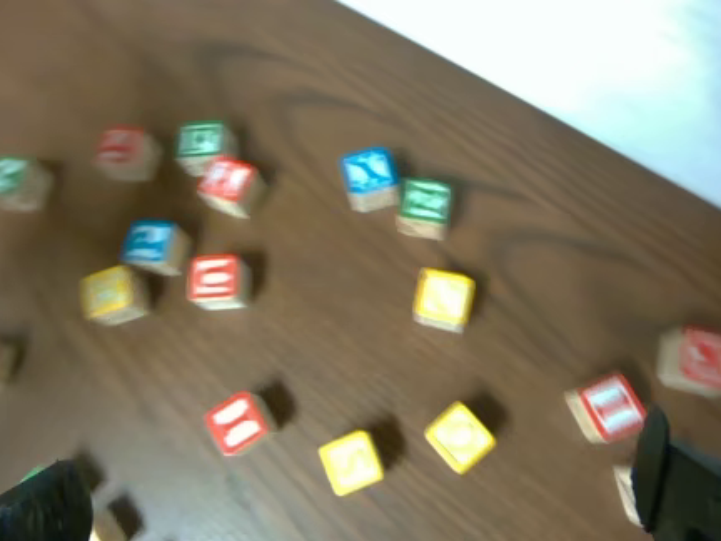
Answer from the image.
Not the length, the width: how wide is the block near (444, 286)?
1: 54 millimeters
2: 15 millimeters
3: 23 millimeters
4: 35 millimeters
4: 35 millimeters
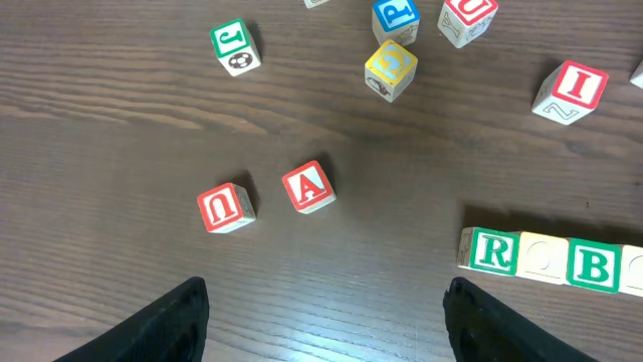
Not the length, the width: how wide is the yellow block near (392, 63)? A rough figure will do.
29 millimeters
